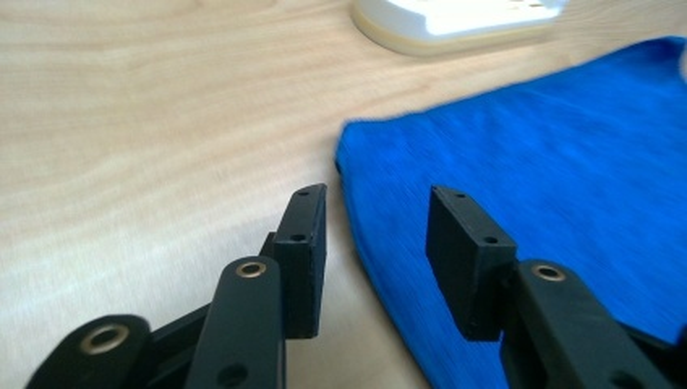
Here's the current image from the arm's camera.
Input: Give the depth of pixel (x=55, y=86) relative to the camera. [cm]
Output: 13.7
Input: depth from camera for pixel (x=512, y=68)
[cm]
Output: 22.3
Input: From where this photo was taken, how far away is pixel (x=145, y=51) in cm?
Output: 15.9
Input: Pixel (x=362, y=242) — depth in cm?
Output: 12.9
